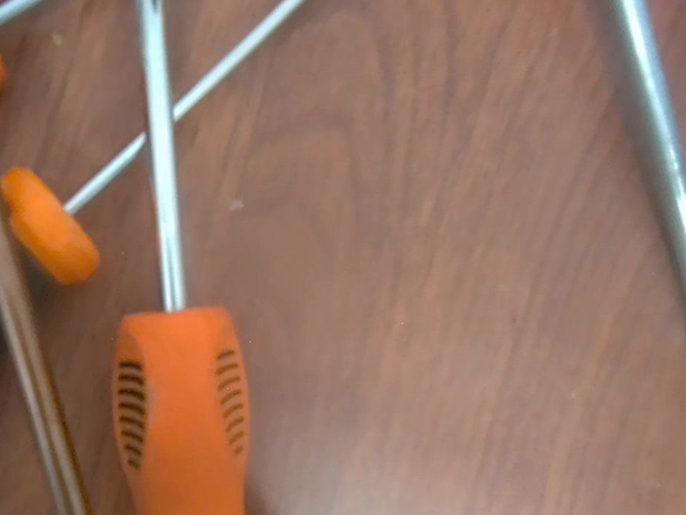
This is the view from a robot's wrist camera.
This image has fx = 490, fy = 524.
Operator: Which is at less depth: point [447, 442] or point [659, 373]?
(a) point [447, 442]
(b) point [659, 373]
Robot: (a)
Operator: Please tell me the depth of point [282, 267] as seen from the camera.
(a) 3.8in
(b) 2.1in
Robot: (a)
Operator: What's the range from the camera to point [655, 20]?
(a) 5.1in
(b) 3.5in
Robot: (a)
